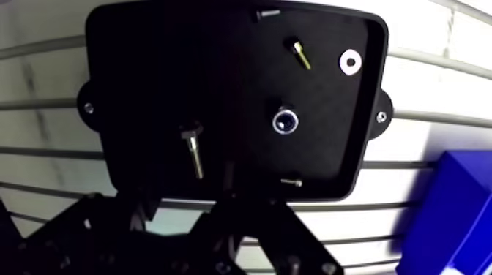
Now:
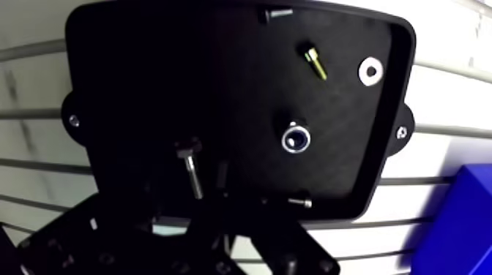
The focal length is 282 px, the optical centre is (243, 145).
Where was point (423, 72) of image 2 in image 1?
[401, 63]
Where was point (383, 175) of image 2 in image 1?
[366, 158]
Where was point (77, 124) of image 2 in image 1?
[91, 111]
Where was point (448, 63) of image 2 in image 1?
[423, 54]
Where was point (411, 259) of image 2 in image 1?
[401, 245]
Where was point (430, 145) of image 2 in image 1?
[411, 130]
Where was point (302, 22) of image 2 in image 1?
[288, 20]
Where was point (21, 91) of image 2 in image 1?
[39, 82]
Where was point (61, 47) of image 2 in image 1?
[80, 42]
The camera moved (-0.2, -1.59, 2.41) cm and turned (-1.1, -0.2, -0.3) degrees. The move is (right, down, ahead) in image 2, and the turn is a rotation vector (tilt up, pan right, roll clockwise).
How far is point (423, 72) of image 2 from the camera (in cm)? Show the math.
Same point in image 1: (401, 63)
Lens distortion: too large to triangulate
Estimated depth ≈ 15.5 cm
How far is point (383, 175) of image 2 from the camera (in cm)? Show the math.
Same point in image 1: (366, 158)
Lens distortion: too large to triangulate
Estimated depth ≈ 19.8 cm
